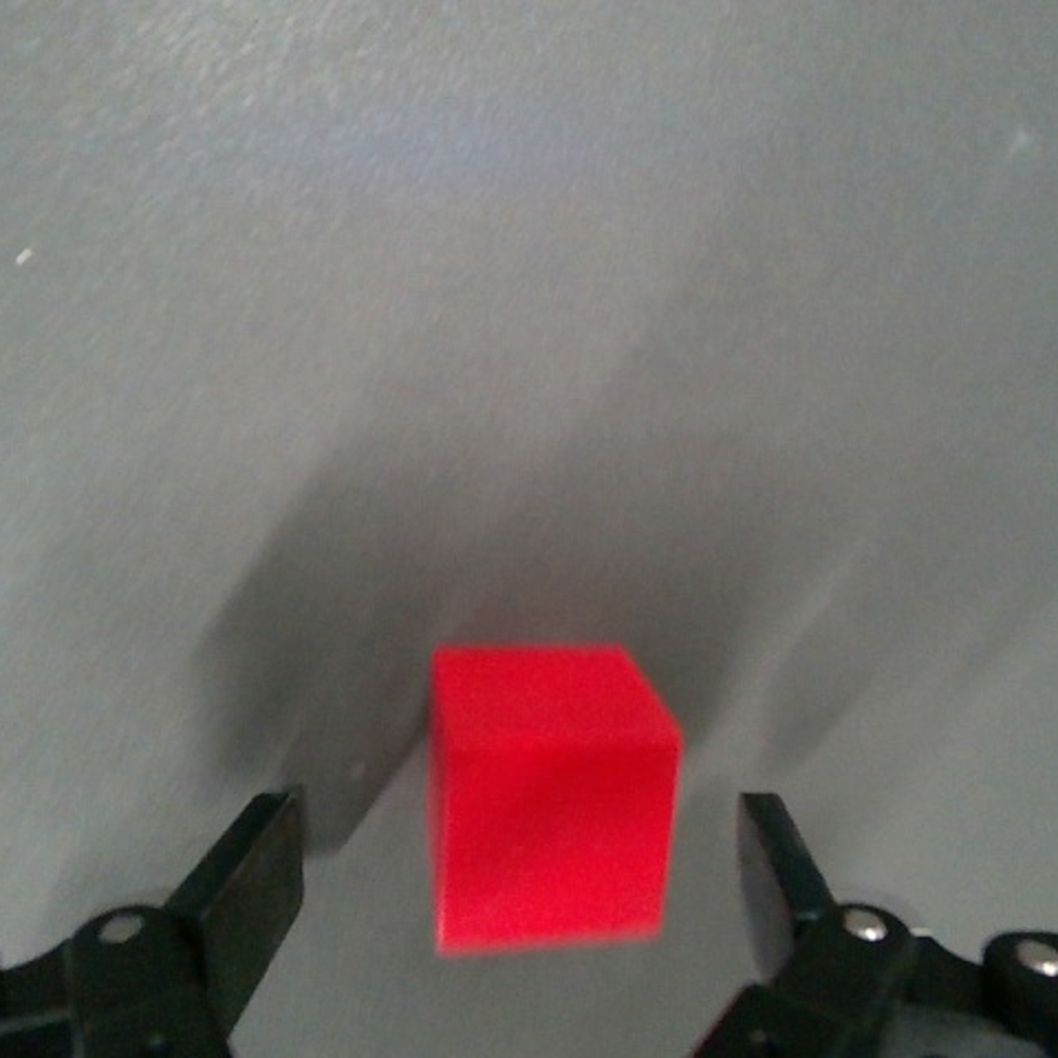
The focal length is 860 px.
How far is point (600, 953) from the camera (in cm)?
17.5
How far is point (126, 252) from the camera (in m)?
0.13
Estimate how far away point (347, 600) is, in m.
0.15
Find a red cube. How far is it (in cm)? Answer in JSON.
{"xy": [552, 794], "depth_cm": 12.1}
